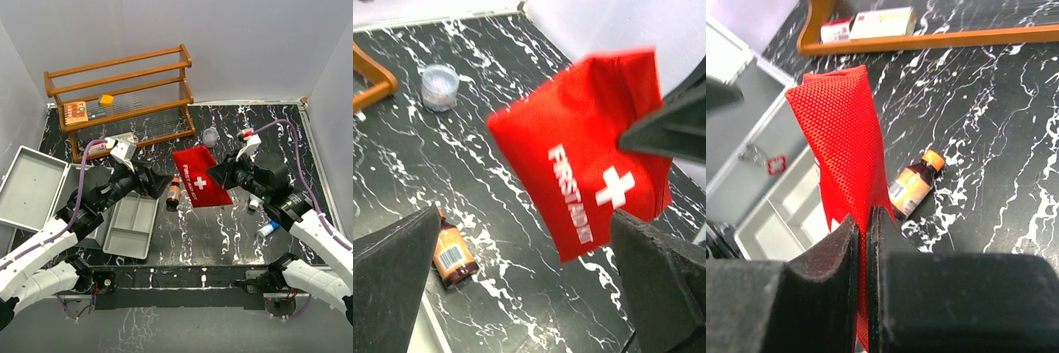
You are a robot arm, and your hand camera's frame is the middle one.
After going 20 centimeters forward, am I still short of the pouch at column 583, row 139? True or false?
false
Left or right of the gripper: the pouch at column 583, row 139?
For the pouch at column 583, row 139, it's right.
